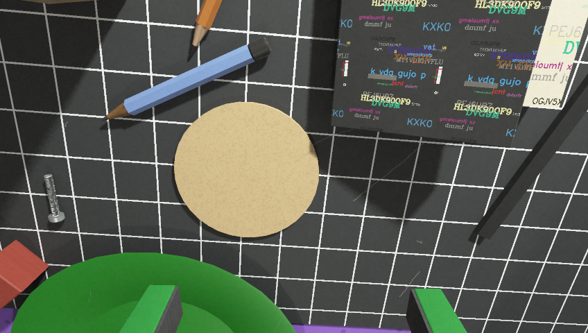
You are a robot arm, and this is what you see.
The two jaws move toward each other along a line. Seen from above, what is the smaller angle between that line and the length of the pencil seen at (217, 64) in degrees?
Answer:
23
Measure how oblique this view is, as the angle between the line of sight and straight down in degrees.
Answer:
21
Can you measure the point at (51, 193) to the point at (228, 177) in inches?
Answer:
4.8
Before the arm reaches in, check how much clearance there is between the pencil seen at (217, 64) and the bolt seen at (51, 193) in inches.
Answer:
2.3
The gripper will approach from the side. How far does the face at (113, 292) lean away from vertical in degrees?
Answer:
74
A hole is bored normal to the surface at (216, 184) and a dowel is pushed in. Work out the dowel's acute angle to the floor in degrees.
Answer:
90
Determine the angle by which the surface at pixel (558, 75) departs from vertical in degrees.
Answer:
90
